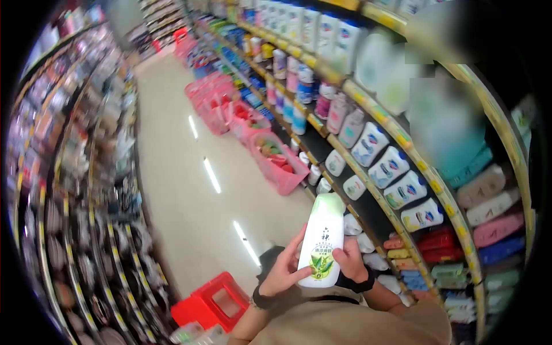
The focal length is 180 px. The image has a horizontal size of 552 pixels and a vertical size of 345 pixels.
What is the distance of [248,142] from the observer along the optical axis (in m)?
1.394

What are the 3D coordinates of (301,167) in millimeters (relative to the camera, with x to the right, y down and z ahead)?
(189, -8, 1218)

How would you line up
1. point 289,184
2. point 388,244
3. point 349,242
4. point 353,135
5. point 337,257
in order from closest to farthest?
point 337,257 < point 349,242 < point 353,135 < point 388,244 < point 289,184

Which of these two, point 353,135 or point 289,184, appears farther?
point 289,184

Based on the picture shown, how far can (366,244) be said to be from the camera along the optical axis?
2.923ft

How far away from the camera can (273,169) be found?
4.001ft

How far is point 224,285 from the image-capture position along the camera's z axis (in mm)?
1000

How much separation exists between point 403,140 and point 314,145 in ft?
2.149

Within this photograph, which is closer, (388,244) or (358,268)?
(358,268)

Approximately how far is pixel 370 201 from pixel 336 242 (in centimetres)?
76.4

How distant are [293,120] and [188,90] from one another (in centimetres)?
129.6

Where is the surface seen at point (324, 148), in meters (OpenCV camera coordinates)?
(0.289, -0.116, 0.976)

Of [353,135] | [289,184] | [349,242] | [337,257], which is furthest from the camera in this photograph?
[289,184]

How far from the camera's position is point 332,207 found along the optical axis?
9.94 inches

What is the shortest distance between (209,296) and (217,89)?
1.732 m

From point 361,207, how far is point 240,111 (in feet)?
3.942

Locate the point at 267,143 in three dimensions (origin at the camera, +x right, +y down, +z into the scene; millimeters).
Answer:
(-52, -187, 1277)

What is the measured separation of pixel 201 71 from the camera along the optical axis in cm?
189.0

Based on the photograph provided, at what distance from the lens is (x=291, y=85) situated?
0.848m

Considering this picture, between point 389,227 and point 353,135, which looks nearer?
point 353,135

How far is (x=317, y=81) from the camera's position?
2.202 ft

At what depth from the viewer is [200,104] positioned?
1518mm

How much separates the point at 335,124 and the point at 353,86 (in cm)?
23.1
